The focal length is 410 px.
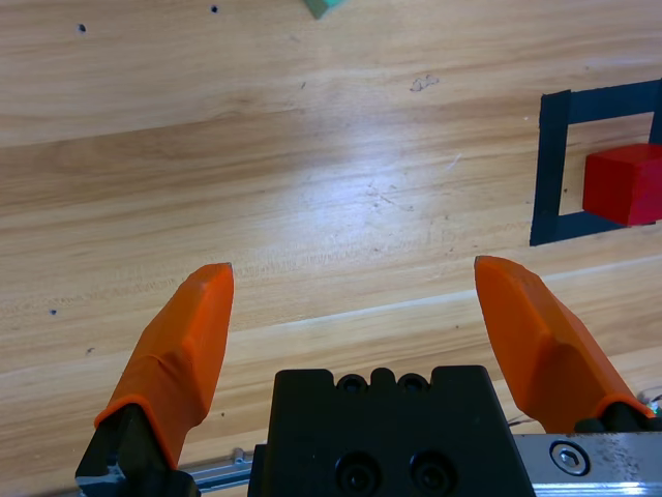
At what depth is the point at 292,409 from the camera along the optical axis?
7.3cm

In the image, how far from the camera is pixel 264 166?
243 mm

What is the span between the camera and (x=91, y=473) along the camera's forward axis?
0.069 meters

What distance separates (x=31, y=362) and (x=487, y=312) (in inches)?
11.40

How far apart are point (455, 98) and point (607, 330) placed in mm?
240

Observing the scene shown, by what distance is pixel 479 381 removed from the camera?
7.7 cm

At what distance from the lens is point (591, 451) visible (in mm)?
69

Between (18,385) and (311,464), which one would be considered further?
(18,385)

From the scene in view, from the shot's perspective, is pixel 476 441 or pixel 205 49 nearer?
pixel 476 441

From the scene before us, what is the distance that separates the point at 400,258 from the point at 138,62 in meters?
0.195

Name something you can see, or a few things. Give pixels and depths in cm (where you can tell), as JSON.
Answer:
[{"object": "red cube", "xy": [626, 185], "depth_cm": 24.6}, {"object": "green cube", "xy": [323, 7]}, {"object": "tape rectangle", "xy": [550, 167], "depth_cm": 27.2}]

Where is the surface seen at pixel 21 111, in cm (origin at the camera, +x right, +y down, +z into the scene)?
(-16.4, -7.4, 21.3)

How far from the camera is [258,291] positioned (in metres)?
0.274

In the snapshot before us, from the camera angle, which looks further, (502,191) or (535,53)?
(502,191)

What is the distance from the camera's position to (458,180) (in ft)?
0.872

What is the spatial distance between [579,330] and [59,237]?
0.265m

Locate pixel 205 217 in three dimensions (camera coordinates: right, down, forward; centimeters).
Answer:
(-7.6, -2.1, 24.9)

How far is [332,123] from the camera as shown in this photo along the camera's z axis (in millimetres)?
240
